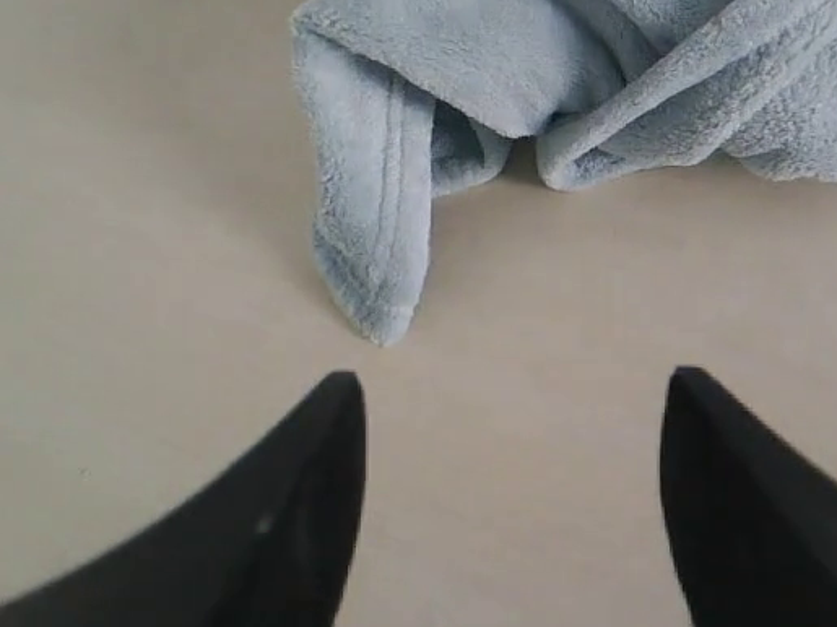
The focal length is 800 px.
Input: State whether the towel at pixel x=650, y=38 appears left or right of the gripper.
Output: right
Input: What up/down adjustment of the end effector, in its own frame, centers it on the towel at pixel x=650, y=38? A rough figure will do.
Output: 3 centimeters up
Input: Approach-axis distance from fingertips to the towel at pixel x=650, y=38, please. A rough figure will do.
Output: roughly 22 centimeters
